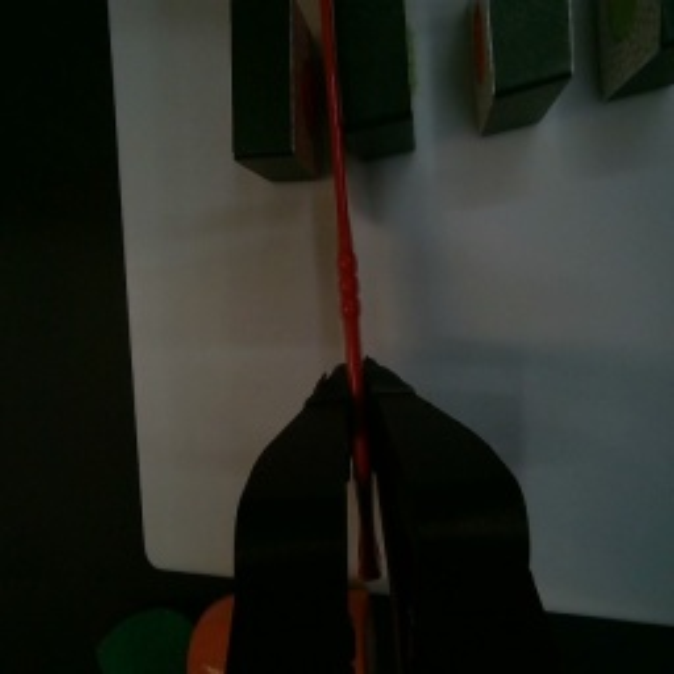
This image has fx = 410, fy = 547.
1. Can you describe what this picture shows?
A black gripper holds a thin red stick over a white board, with several dark green blocks near the top and orange and green items at the bottom.
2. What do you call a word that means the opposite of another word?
An antonym
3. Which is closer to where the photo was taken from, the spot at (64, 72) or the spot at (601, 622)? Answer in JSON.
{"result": "spot at (601, 622)"}
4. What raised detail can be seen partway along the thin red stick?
It has a cluster of small rounded ridges or bumps.
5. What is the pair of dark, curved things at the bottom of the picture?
Gripper fingers
